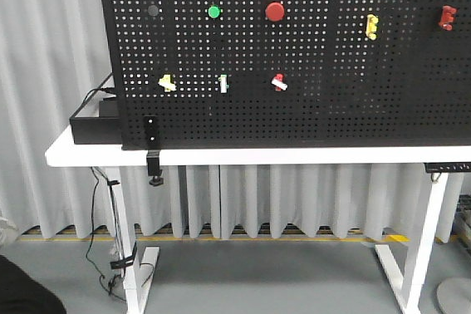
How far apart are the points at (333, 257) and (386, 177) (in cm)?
44.8
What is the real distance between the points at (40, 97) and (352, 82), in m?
1.413
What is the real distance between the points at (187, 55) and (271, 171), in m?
1.051
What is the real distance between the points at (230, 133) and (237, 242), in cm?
111.9
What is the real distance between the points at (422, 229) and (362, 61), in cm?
79.3
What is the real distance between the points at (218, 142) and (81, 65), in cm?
97.6
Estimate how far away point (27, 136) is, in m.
1.776
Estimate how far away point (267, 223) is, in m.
2.018
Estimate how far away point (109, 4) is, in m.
0.861
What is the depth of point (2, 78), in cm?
170.5
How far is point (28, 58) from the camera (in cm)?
168.5
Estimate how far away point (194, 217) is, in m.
1.903
